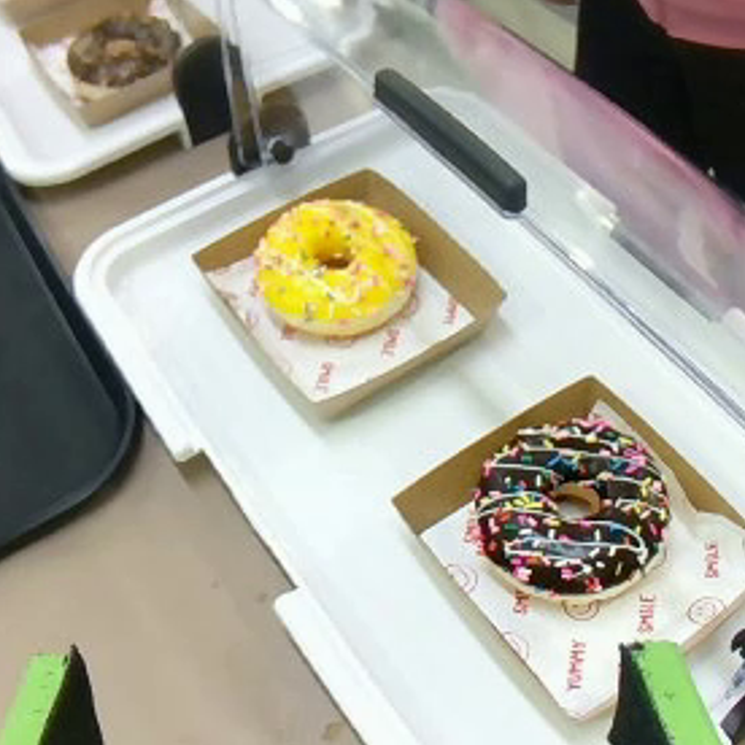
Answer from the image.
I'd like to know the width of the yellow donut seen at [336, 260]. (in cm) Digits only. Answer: 8.9
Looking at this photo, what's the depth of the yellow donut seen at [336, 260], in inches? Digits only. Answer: 21.9
